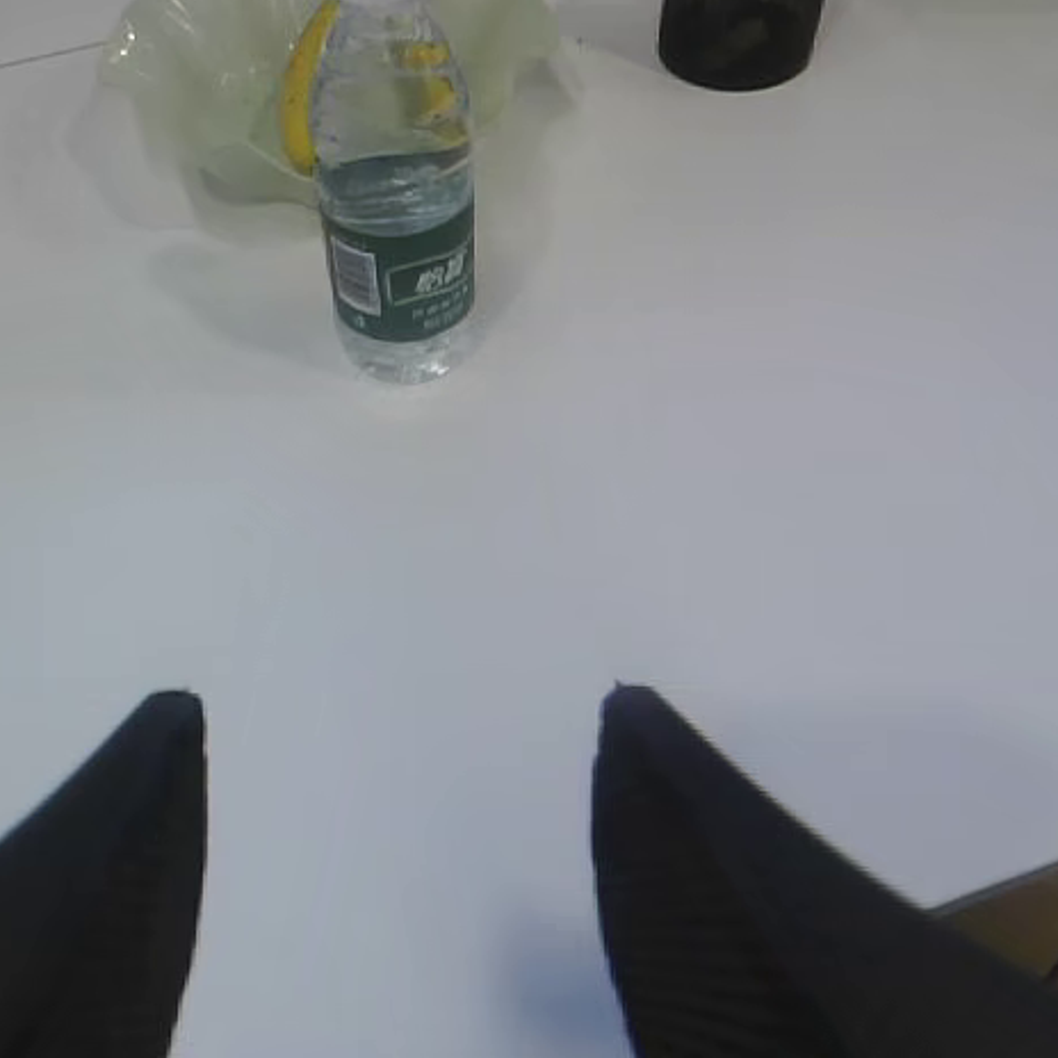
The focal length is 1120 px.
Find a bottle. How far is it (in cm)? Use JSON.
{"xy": [388, 106], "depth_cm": 37.8}
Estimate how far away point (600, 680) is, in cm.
37.4
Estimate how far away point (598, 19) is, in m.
0.633
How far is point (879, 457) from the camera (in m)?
0.424
